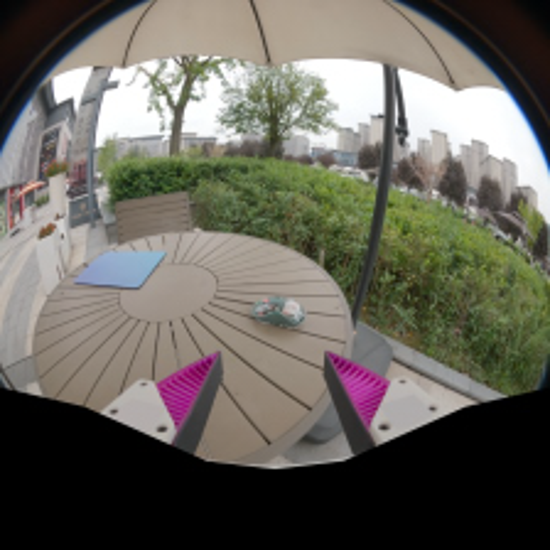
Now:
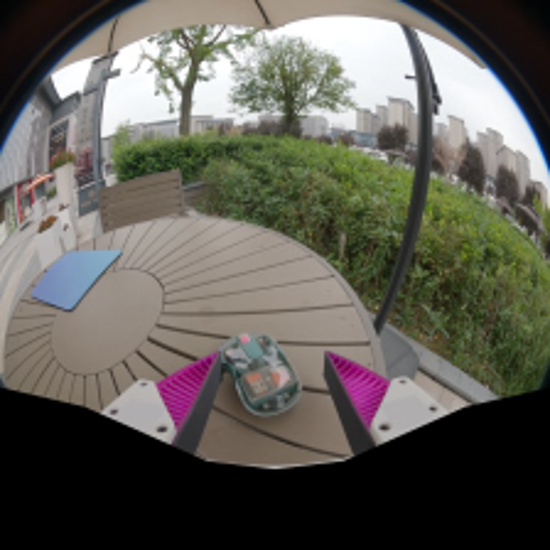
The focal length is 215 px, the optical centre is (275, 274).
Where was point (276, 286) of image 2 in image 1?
[284, 272]
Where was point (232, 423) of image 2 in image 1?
[276, 328]
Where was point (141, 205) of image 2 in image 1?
[153, 220]
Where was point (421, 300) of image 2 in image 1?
[392, 303]
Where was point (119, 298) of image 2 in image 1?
[181, 279]
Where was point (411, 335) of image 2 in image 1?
[385, 332]
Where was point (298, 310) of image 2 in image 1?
[299, 283]
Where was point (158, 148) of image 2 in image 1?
[151, 166]
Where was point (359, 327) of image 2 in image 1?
[334, 291]
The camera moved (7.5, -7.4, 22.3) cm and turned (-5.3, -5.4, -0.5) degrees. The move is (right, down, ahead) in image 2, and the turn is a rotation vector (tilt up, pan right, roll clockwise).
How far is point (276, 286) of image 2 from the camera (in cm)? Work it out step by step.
Same point in image 1: (284, 272)
Lens distortion: small
With the camera's turn undone = (284, 272) rotated by (5.3, 5.4, 0.5) degrees = (305, 252)
Parallax in y = 252 - 286 = -34 px
Pixels from centre = 252 - 274 = -22 px
Depth = (focal length * move down - pixels from centre * move ahead) / parallax = (215 * (-7.4) - (-22) * 22.3) / (-34) = (-1591 - (-490.6)) / (-34) = -1100.4 / (-34) = 32.4 cm
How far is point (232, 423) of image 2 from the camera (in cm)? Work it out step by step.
Same point in image 1: (276, 328)
Lens distortion: too large to triangulate
Depth by eye ~ 15.7 cm
